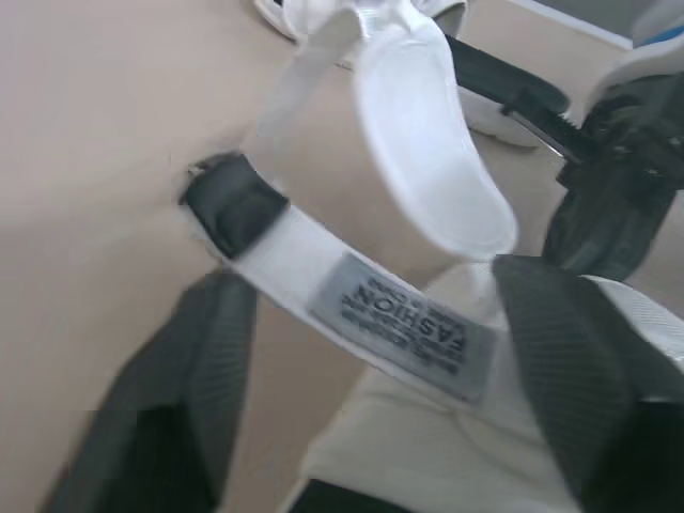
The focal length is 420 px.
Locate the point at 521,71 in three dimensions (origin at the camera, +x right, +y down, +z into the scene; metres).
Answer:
(0.124, -0.131, 0.295)

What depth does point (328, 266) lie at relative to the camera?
0.09m

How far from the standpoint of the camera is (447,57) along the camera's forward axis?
15.6 cm

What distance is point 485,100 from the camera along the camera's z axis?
273 mm

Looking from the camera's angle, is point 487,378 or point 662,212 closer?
point 487,378

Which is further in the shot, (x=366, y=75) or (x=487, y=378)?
(x=366, y=75)

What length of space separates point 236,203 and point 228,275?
1.7cm

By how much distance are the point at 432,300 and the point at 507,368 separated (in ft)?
0.07

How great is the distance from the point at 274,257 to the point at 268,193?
0.02 metres

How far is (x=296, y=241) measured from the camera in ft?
0.29

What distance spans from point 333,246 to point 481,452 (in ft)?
0.17

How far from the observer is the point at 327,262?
89 mm

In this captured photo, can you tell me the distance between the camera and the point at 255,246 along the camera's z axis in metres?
0.09

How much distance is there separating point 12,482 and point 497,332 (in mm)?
128

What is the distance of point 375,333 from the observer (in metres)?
0.08

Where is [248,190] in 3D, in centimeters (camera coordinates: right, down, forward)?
(-2.1, -1.4, 9.3)

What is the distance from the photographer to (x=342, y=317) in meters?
0.08

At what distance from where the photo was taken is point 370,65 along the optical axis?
0.13 metres

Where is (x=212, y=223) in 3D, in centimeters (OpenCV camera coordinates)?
(-2.8, -0.7, 9.0)
